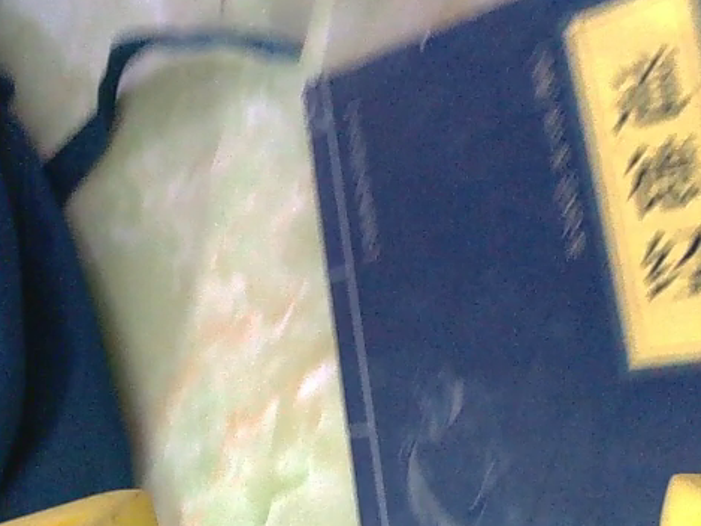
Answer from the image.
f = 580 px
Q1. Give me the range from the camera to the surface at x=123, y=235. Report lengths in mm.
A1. I'd estimate 245 mm.

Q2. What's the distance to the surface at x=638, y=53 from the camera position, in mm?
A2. The camera is 142 mm from the surface at x=638, y=53.

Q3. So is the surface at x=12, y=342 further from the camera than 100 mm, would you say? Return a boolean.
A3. True

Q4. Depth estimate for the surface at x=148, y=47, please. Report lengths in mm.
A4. Maybe 236 mm.

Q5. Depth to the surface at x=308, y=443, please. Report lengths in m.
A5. I'd say 0.196 m.

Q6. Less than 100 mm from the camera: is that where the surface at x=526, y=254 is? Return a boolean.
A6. False

